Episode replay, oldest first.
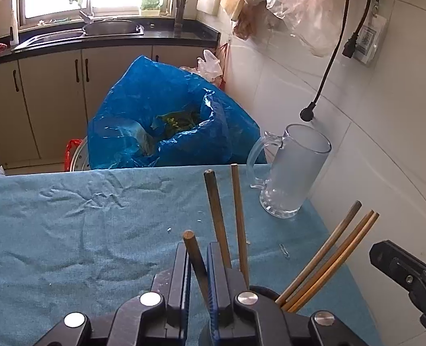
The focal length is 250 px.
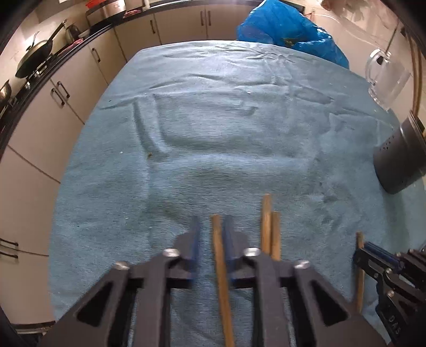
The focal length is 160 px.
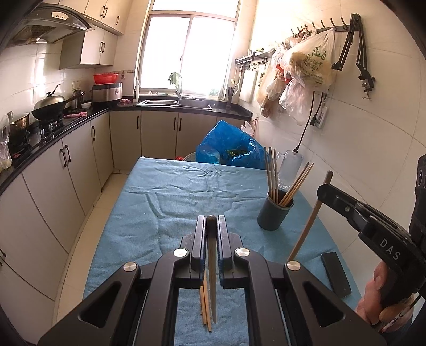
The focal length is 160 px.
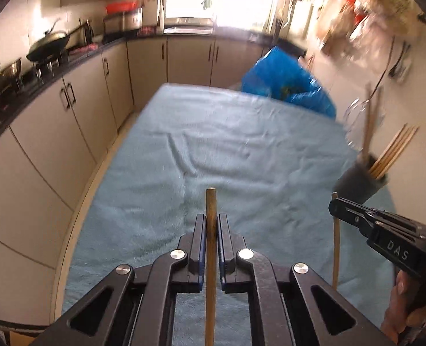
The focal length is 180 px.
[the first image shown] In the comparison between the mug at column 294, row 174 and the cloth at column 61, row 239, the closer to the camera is the cloth.
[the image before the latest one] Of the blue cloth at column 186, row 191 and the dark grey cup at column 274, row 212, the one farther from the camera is the blue cloth.
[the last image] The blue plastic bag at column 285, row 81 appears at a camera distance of 0.69m.
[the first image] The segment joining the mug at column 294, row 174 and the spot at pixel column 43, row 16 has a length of 1.99m.
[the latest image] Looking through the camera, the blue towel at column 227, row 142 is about 0.35m away.
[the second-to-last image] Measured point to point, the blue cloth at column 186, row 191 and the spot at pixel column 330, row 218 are 0.63m apart.
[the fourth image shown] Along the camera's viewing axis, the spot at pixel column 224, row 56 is 1.17m out.
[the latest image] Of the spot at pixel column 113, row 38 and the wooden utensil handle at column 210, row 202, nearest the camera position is the wooden utensil handle at column 210, row 202.
